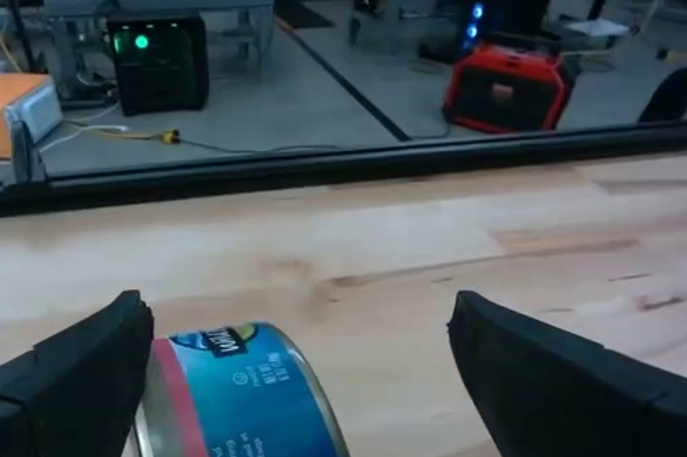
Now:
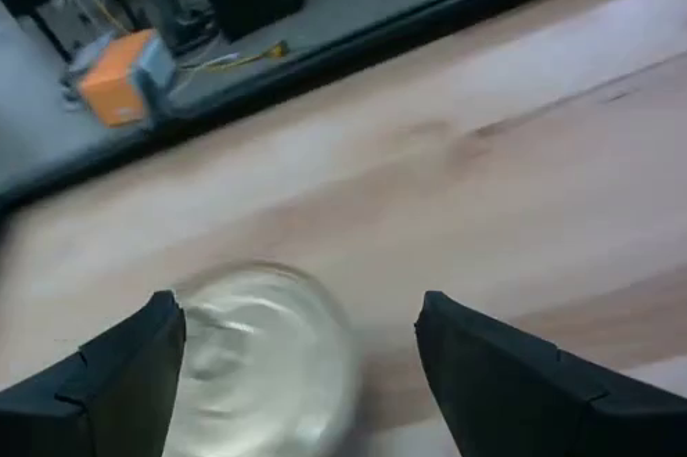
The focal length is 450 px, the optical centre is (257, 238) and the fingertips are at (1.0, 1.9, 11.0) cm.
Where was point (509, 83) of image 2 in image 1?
[364, 244]
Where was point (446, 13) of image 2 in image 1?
[326, 166]
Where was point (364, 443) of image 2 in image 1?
out of view
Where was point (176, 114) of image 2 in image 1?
[45, 178]
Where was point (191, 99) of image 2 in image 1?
[66, 168]
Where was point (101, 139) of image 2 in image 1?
out of view
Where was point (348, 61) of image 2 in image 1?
[233, 179]
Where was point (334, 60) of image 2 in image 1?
[221, 173]
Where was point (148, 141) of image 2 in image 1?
[6, 200]
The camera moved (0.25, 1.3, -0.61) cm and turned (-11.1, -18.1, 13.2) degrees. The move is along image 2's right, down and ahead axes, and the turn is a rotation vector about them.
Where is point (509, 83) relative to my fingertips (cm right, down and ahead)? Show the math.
Match in image 1: (364, 244)
Lens distortion: small, but the point shifts too little to triangulate reliably
Depth by eye ≈ 23.7 cm
Right of the camera ≈ 13.4 cm
Down from the camera ≈ -8.3 cm
Offset = (right, down, depth) − fingertips = (13.4, -8.3, 23.7) − (1.0, 1.9, 11.0) = (12.4, -10.2, 12.7) cm
Between the fingers? no
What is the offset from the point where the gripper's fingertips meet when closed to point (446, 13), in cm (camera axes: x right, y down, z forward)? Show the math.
Match in image 1: (326, 166)
Lens distortion: small, but the point shifts too little to triangulate reliably
Depth by eye ≈ 27.8 cm
Right of the camera ≈ 11.8 cm
Down from the camera ≈ -14.1 cm
Offset = (right, down, depth) − fingertips = (11.8, -14.1, 27.8) − (1.0, 1.9, 11.0) = (10.8, -16.0, 16.8) cm
Between the fingers? no
